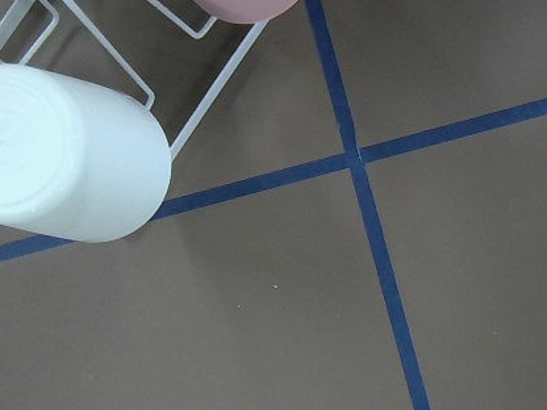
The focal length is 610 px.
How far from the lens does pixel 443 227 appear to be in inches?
14.50

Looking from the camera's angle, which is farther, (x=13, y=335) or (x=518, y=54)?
(x=13, y=335)

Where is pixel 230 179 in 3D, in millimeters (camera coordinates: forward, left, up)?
(387, 26, 16)

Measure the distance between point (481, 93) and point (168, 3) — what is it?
203 millimetres

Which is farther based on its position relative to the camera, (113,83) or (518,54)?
(113,83)

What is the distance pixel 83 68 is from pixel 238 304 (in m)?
0.18

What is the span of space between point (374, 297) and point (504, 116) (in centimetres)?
13.8

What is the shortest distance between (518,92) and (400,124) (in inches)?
2.96

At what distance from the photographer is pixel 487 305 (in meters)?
0.36

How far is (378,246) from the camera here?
37.3cm

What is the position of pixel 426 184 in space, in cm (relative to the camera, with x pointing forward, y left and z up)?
(37.1, -9.5, 1.3)

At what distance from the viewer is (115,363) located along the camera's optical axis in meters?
0.39

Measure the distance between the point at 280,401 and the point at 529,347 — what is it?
6.17 inches

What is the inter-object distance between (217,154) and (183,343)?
0.12 metres

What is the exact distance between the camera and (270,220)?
1.254 ft

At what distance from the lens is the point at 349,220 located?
1.233ft

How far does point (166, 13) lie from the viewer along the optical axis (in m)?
0.39

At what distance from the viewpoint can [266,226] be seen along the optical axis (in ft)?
1.25

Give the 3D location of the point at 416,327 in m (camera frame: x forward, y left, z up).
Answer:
(0.367, -0.088, -0.076)

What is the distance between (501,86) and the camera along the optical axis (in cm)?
36.8
